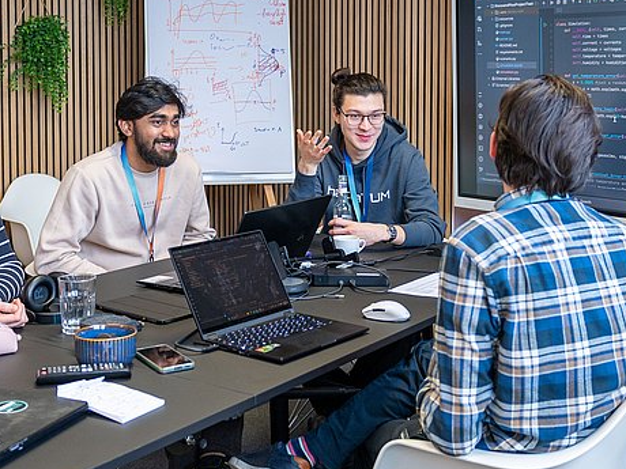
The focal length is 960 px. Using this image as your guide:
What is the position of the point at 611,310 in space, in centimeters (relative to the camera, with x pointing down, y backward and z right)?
(16, -202, 63)

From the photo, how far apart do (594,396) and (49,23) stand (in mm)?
4449

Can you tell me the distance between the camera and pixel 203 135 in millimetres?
5889

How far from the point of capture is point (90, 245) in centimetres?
390

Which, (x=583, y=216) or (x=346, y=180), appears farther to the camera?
(x=346, y=180)

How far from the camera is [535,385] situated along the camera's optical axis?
1.96 meters

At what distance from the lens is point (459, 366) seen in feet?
6.33

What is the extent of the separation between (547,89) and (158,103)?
219 cm

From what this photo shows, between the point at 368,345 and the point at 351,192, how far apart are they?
180cm

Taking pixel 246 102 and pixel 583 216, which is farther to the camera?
pixel 246 102

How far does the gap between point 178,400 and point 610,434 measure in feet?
2.97

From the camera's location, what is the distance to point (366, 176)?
14.0ft

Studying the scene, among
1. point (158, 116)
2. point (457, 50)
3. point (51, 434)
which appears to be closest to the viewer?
point (51, 434)

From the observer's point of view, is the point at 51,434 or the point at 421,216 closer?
the point at 51,434

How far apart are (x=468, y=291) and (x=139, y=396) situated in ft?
2.37

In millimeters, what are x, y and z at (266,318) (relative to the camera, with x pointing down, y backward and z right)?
(237, -2676, -132)

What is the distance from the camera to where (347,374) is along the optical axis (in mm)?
3761

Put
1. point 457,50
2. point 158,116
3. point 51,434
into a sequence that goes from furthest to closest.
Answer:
point 457,50 > point 158,116 > point 51,434

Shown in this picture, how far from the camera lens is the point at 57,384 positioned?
2.11 meters

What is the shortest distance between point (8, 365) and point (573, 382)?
129 centimetres

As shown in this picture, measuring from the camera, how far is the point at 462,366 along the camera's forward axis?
1.93m

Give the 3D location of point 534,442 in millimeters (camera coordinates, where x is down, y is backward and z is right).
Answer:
(435, -2009, 462)

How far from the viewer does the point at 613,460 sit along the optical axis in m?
2.10
